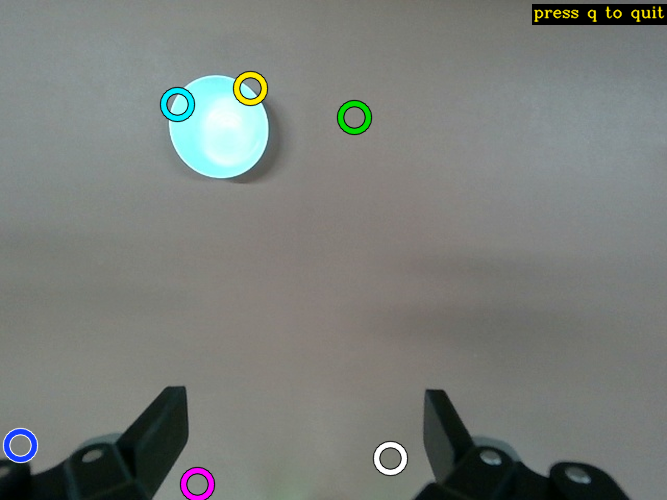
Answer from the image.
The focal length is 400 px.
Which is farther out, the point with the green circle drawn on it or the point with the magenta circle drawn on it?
The point with the magenta circle drawn on it

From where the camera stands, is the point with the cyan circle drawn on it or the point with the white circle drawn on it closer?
The point with the cyan circle drawn on it

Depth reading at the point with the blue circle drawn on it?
61.9 centimeters

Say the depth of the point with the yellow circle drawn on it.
51.5 centimeters

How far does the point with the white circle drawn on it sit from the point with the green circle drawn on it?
51.2 centimeters

